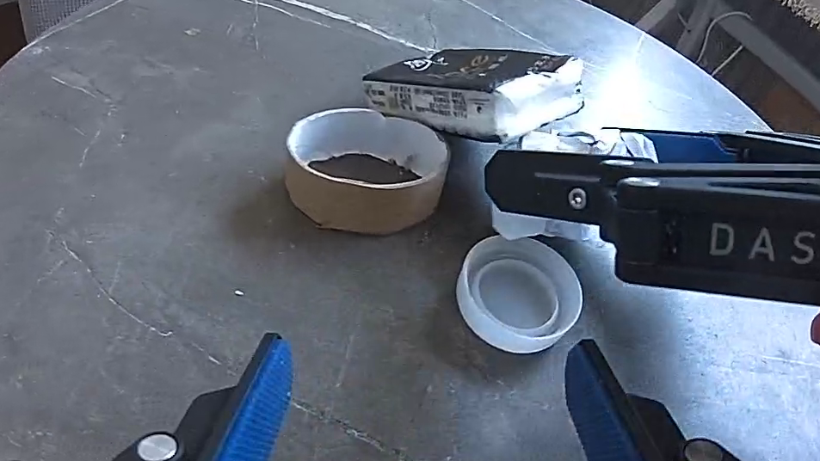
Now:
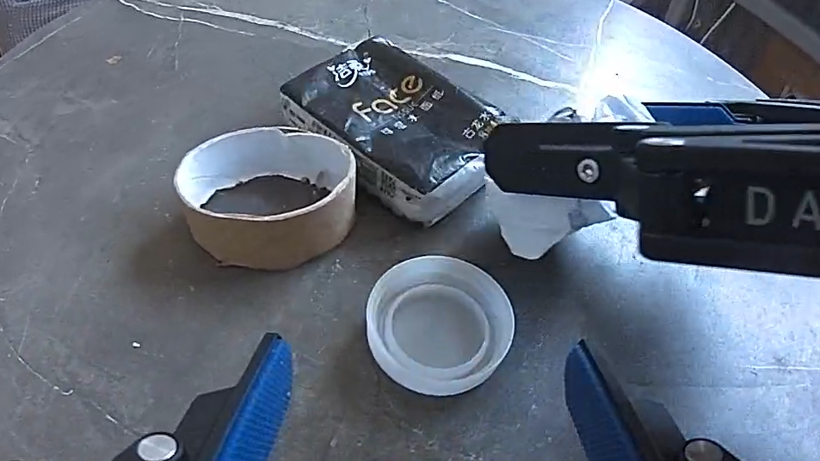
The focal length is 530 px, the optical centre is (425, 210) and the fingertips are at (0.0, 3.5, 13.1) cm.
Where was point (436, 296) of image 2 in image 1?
[514, 269]
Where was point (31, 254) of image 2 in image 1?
[119, 202]
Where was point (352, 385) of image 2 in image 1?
[443, 340]
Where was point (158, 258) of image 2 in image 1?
[257, 217]
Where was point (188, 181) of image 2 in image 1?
[294, 148]
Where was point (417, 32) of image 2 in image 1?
[477, 45]
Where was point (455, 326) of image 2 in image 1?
[531, 294]
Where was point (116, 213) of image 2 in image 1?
[209, 173]
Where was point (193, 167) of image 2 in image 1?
[298, 136]
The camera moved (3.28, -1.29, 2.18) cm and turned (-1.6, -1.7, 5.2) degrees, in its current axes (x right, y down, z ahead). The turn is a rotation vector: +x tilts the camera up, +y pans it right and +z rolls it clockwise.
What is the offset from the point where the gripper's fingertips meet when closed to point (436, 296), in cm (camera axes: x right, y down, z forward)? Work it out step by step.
Same point in image 1: (514, 269)
Lens distortion: small
With the camera's turn undone = (514, 269) rotated by (1.6, 1.7, -5.2) degrees = (534, 245)
Shift in x = 534 - 436 = 98 px
Pixels from centre = 534 - 425 = 109 px
Depth = (focal length × move right - pixels from centre × move ahead) / shift = (530 × 3.28 - 109 × 2.18) / 98 = (1738.4 - 237.62) / 98 = 1500.78 / 98 = 15.3 cm
Right of the camera = (x - centre x) × depth / focal length = (436 - 425) × 15.3 / 530 = 0.3 cm
Down from the camera = (y - centre y) × depth / focal length = (296 - 210) × 15.3 / 530 = 2.5 cm
Offset = (right, down, depth) - fingertips = (0.3, 2.5, 15.3) - (0.0, 3.5, 13.1) = (0.3, -1.0, 2.2) cm
Between the fingers? no
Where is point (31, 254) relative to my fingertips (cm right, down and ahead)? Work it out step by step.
Same point in image 1: (119, 202)
Lens distortion: too large to triangulate
Depth by eye ≈ 14.2 cm
Right of the camera ≈ -13.3 cm
Down from the camera ≈ 1.5 cm
Offset = (right, down, depth) - fingertips = (-13.3, 1.5, 14.2) - (0.0, 3.5, 13.1) = (-13.3, -2.0, 1.1) cm
Between the fingers? no
